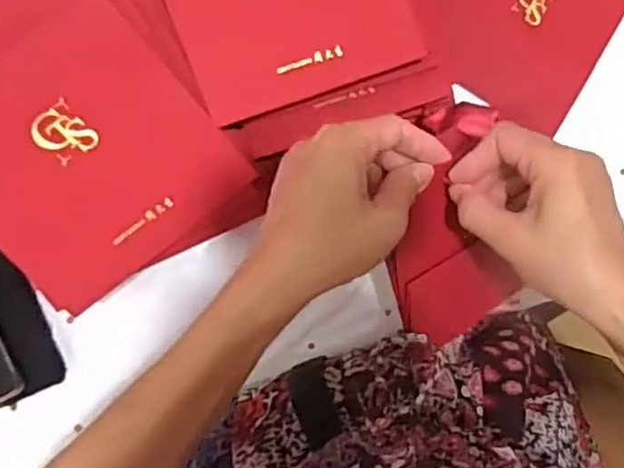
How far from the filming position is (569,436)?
46.5cm

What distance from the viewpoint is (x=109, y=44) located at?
41.8 cm

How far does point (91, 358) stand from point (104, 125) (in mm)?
205

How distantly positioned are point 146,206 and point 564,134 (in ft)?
1.024

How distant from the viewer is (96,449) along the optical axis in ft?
1.089

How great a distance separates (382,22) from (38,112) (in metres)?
0.207

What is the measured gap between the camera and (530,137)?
13.75 inches

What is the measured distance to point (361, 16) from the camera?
1.399ft

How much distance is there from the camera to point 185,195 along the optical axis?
17.44 inches

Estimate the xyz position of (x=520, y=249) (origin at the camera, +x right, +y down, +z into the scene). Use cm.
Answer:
(11.2, 0.8, 34.9)

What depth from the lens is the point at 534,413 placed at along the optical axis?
0.468 metres

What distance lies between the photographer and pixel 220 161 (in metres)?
0.437

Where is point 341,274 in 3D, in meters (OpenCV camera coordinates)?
(0.017, 0.019, 0.343)

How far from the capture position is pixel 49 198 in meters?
0.432

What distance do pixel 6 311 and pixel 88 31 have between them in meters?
0.218

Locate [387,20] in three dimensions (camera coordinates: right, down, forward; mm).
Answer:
(50, -137, 427)
